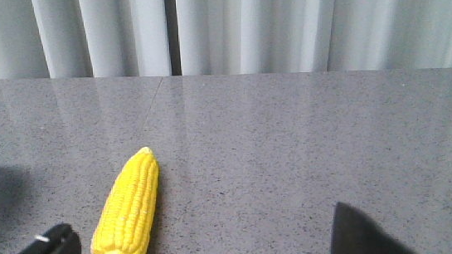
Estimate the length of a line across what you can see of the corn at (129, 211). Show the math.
True span: about 4.9 cm
Endpoints: (105, 202), (153, 220)
Span in pixels = sqrt((153 - 105)^2 + (220 - 202)^2) = 51 px
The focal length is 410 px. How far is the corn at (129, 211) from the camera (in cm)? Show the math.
Depth = focal length * true span / span in pixels = 410 * 4.9 / 51 = 39.4 cm
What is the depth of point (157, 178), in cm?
45.7
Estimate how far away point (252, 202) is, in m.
0.45
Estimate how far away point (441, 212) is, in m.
0.42
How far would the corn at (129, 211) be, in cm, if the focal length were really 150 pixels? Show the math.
Depth = focal length * true span / span in pixels = 150 * 4.9 / 51 = 14.4 cm
